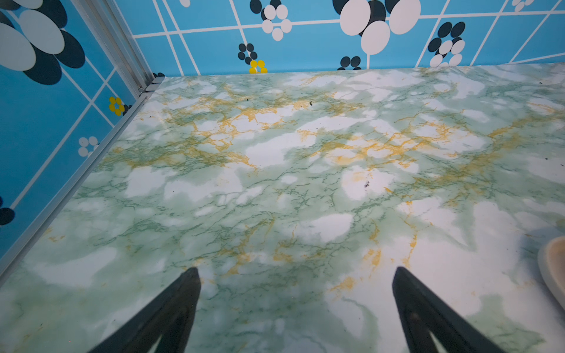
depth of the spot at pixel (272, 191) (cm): 21.2
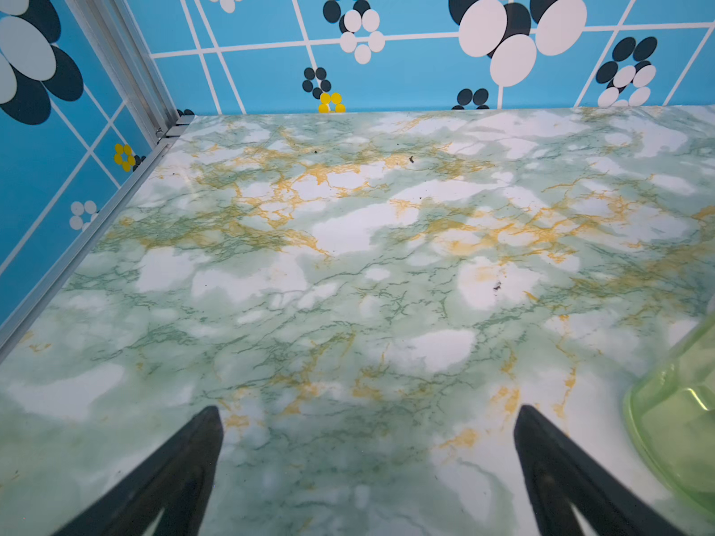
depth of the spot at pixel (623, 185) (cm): 27.4
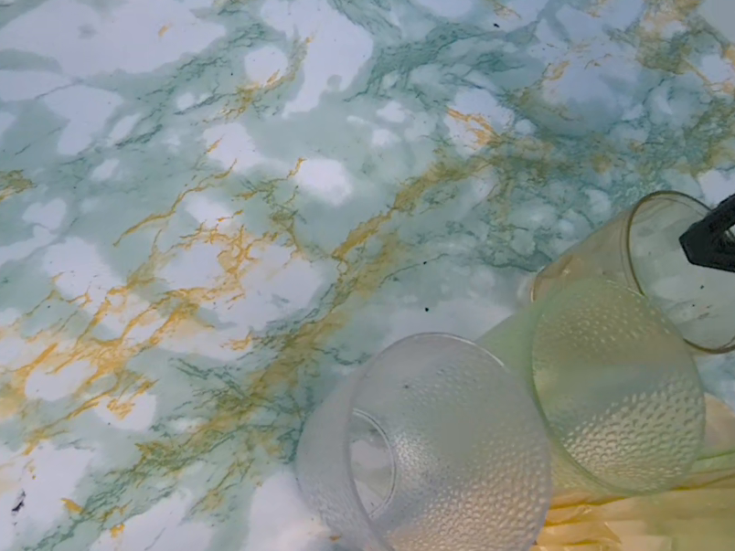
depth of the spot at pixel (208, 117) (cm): 33.3
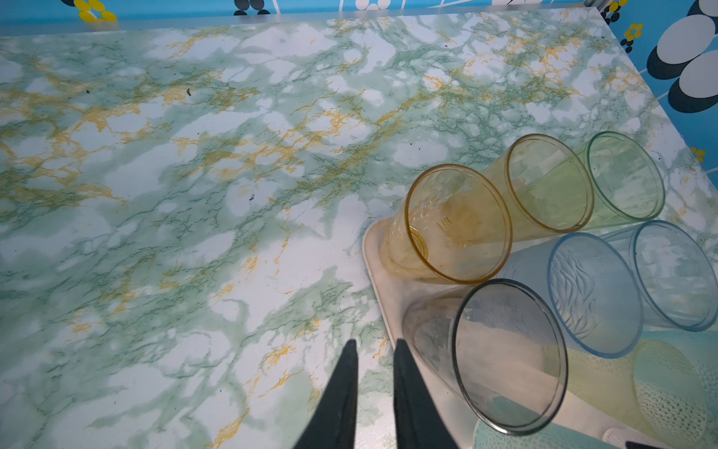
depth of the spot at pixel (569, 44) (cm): 51.8
